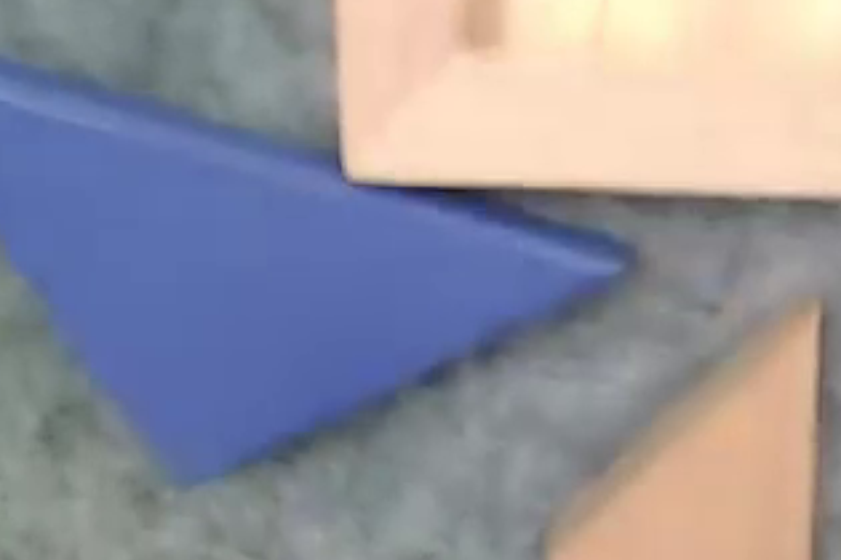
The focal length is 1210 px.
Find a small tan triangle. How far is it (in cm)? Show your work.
Position in the image: (719, 524)
Opposite edges: (560, 516), (816, 528)
Span in the image = sqrt((816 - 560)^2 + (528 - 516)^2) = 256 px
Physical span: about 2.6 cm
Depth = focal length * physical span / span in the image = 1210 * 2.6 / 256 = 12.3 cm
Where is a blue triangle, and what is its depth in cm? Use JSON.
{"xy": [222, 300], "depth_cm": 11.2}
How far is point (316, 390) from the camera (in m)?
0.116
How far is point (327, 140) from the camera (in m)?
0.112
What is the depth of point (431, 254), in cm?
10.8
